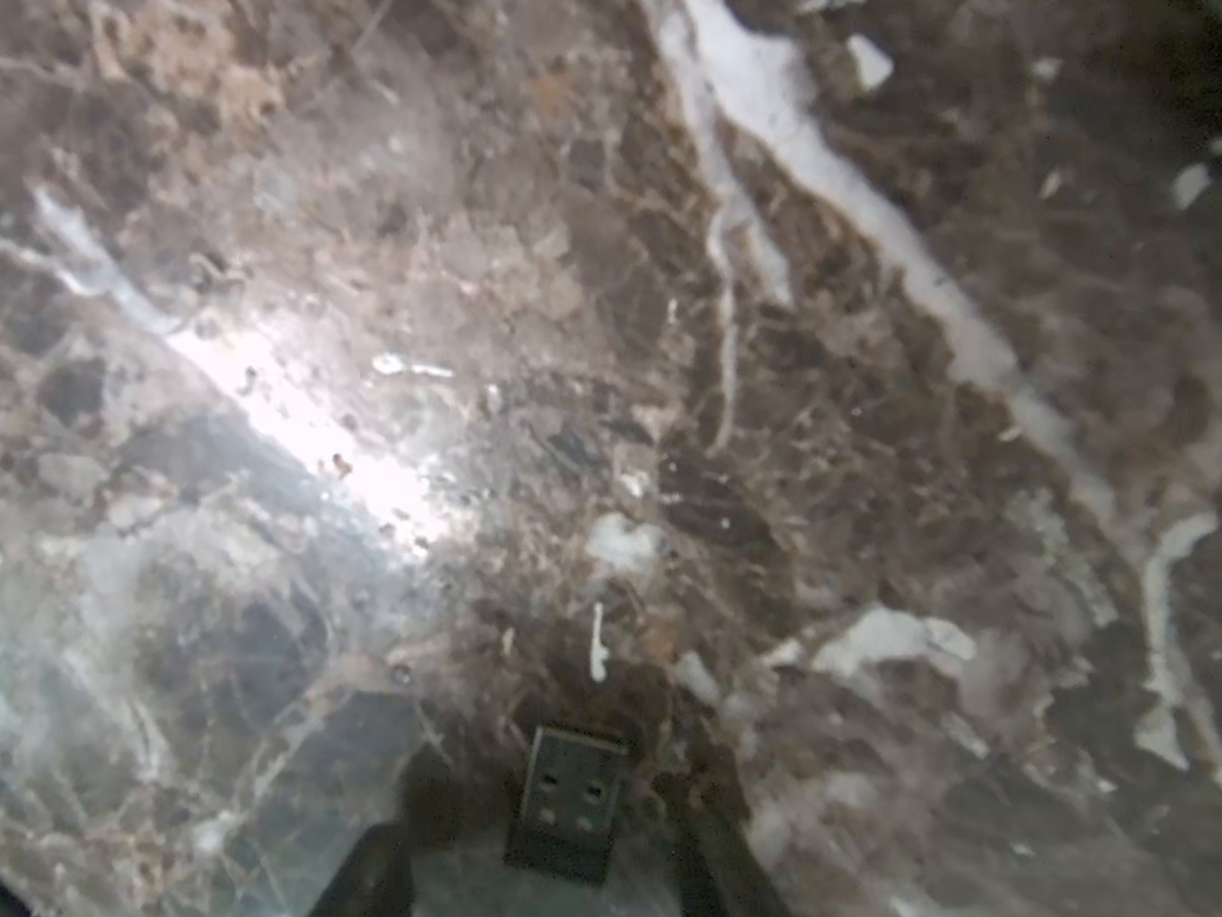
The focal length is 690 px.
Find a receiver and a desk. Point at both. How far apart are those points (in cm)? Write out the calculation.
Receiver: at (566, 803), depth ≈ 9.4 cm
Desk: at (202, 276), depth ≈ 8.8 cm
Gap across the image ≈ 8.0 cm
Depth gap = 9.4 − 8.8 = 0.6 cm
Distance = √(gap across the image² + depth gap²) = √(8.0² + 0.6²) = 8.0 cm
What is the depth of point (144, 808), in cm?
10.3
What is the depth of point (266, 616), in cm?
9.6
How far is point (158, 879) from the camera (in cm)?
10.5
